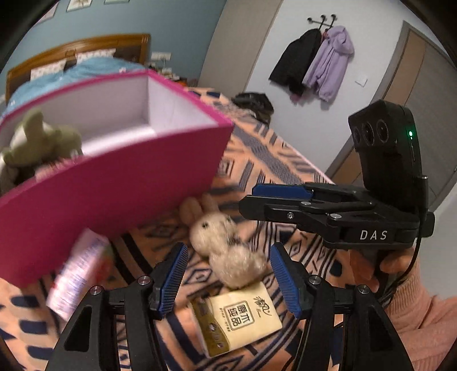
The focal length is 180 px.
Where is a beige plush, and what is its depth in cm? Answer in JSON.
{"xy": [213, 236], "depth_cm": 14.6}
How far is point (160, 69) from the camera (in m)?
1.503
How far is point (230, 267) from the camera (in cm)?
13.0
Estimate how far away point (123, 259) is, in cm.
14.0
